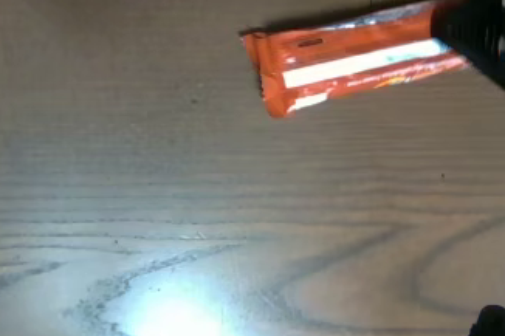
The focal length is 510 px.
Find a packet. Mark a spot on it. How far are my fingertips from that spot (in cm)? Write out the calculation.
Where the fingertips would meet: at (219, 334), depth ~ 9.5 cm
Packet: at (374, 51), depth ~ 29.9 cm
Forward = object depth - fingertip depth = 29.9 - 9.5 = 20.4 cm
Right of the fingertips ~ 9.0 cm
Down from the fingertips ~ -9.6 cm
Straight-line distance = sqrt(forward**2 + right**2 + down**2) = sqrt(20.4**2 + 9.0**2 + (-9.6)**2) = 24.3 cm
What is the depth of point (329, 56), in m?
0.298
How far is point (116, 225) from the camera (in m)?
0.294
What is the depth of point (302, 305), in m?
0.325
